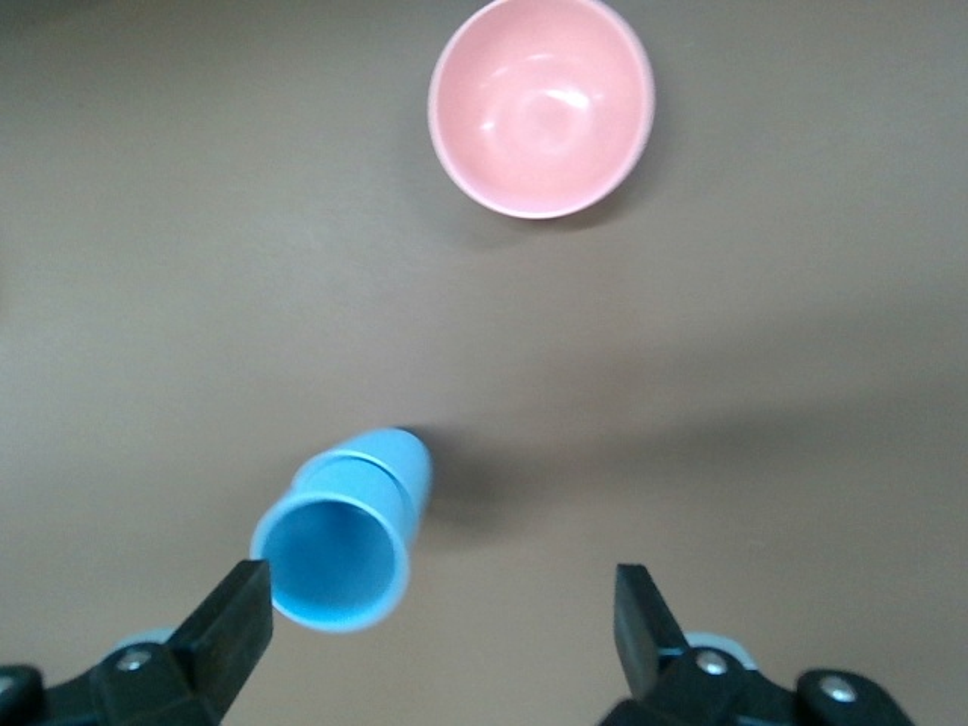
What is the separation between the fingertips and the light-blue cup in cm?
Roughly 22.6 cm

